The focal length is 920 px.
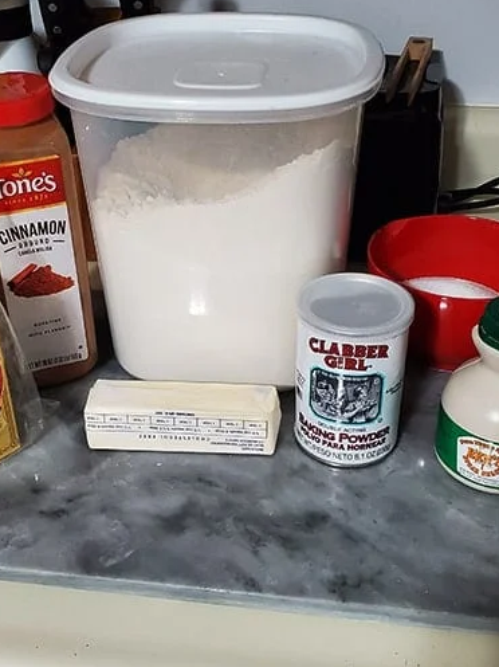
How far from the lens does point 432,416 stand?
669 millimetres

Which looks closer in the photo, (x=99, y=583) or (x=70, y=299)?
(x=99, y=583)

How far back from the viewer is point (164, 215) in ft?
1.98

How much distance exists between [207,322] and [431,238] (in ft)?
0.78

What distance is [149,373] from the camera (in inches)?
27.0

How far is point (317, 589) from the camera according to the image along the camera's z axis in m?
0.54

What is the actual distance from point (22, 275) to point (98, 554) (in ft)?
0.67

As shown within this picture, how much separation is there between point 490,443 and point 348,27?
31 cm

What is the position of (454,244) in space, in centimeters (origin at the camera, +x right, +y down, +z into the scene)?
(17, -8, 78)

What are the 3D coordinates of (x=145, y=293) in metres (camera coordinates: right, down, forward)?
(-0.07, -0.03, 0.65)

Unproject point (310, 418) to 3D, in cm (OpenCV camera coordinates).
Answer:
(4, 6, 61)

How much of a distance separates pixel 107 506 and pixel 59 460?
0.19 feet

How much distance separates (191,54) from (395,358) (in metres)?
0.26

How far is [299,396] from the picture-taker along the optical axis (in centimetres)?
62

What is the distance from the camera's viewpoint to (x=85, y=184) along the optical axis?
64cm

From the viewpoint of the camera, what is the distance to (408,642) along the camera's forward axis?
53 cm

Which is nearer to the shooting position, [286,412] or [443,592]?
[443,592]

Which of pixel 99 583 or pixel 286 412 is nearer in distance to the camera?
pixel 99 583

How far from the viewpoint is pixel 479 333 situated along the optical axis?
0.58 metres

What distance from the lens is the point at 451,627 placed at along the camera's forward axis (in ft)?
1.73

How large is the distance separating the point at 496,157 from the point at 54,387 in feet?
1.69
